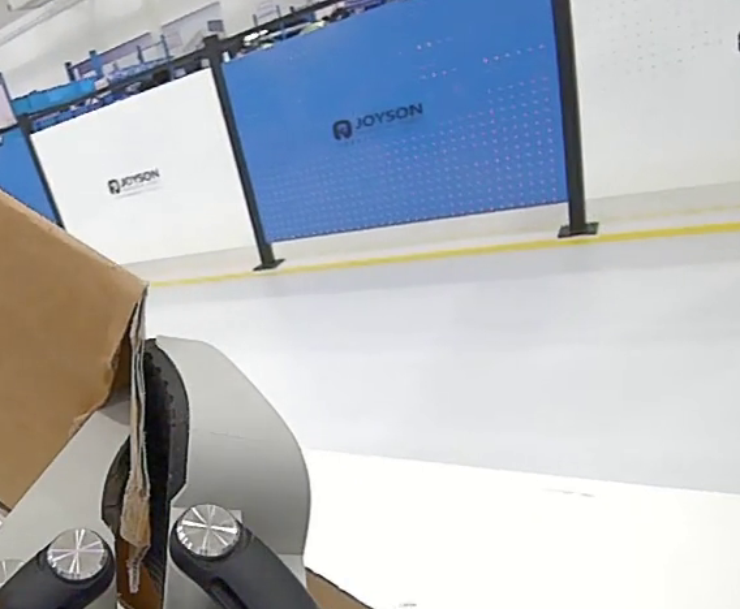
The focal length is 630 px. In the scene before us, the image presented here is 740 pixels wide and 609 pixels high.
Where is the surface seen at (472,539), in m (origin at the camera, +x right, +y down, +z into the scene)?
(0.066, 0.160, 0.441)

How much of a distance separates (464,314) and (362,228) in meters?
0.872

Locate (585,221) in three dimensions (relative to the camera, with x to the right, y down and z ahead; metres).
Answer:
(0.860, -0.332, 3.004)

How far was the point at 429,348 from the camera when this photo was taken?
2266 mm

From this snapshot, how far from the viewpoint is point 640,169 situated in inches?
112.23

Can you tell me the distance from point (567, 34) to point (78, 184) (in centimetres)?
243.5

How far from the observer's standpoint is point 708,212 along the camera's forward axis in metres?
2.888

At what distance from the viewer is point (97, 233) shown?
3438mm

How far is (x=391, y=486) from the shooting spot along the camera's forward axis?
505mm

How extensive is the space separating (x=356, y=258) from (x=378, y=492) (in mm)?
2818

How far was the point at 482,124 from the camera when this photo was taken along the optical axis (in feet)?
9.386

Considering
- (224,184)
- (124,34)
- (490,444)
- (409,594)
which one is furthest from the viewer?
(124,34)

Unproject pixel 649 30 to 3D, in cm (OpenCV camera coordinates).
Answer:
(95.2, -95.5, 260.3)

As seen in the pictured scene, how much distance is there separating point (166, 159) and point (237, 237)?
55.3cm

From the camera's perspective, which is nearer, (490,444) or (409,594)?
(409,594)

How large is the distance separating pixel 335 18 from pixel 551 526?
2763 millimetres

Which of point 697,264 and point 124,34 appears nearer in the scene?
point 697,264

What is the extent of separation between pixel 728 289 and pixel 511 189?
951 millimetres

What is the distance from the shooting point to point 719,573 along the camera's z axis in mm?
394

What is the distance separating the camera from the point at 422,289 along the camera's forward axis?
275.6 cm

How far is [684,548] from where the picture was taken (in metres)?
0.415

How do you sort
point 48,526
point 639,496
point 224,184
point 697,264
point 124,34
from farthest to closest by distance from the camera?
point 124,34
point 224,184
point 697,264
point 639,496
point 48,526

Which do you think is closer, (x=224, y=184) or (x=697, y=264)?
(x=697, y=264)
